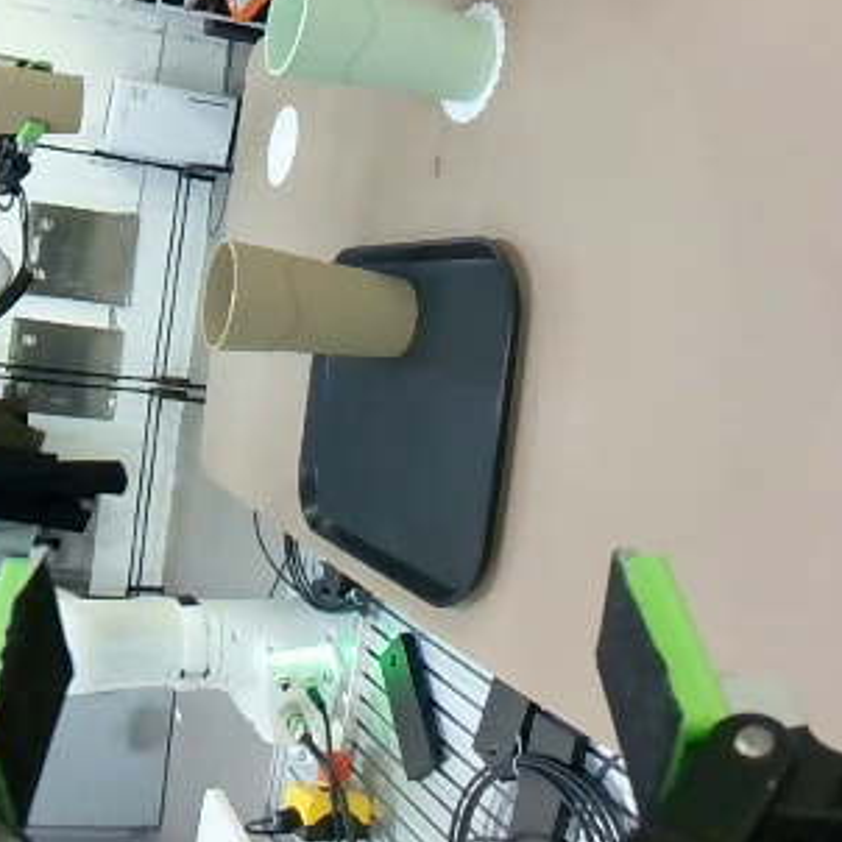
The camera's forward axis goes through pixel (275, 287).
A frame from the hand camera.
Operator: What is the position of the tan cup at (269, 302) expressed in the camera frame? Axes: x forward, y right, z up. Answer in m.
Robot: [0.742, -0.006, -0.001]
